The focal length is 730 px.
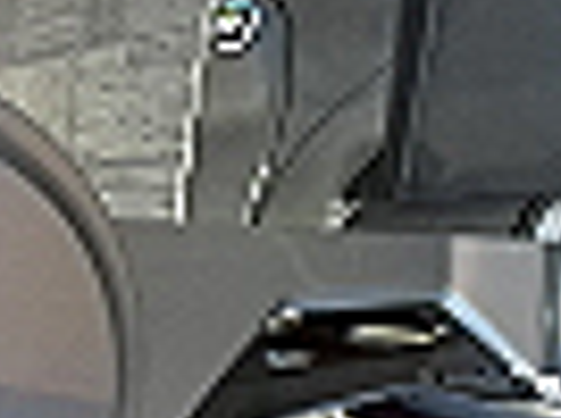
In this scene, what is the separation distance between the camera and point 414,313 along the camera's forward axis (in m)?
0.348

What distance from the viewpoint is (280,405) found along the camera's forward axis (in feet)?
0.858

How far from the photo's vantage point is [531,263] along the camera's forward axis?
14.59 inches

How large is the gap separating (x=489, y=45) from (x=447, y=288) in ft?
1.007

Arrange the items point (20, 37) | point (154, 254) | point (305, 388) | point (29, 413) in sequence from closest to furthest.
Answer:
point (29, 413) → point (154, 254) → point (305, 388) → point (20, 37)

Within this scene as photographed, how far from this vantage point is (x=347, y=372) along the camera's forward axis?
0.966 ft

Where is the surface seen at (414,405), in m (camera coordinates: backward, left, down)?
(-0.553, -0.104, 0.152)

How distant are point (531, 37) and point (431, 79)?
86mm

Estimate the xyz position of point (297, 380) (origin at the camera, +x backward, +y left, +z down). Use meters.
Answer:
(-0.271, -0.007, 0.064)

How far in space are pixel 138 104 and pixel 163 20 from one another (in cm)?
13.7

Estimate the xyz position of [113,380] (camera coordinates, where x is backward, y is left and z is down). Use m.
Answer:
(-0.179, 0.041, 0.042)

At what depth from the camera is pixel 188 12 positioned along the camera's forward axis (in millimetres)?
1128

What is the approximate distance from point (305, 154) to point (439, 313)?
1.009ft

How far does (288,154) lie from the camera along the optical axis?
0.646 meters

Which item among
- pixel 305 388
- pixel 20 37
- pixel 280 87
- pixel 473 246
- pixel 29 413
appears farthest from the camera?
pixel 20 37

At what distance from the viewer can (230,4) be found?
70.6 centimetres

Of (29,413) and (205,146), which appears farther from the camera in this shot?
(205,146)

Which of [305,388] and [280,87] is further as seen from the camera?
[280,87]

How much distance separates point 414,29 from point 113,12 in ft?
2.524

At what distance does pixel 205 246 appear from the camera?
0.224 meters

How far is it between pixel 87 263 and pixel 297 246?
0.320 feet

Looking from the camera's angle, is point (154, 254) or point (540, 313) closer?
point (154, 254)

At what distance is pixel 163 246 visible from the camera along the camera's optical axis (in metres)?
0.212
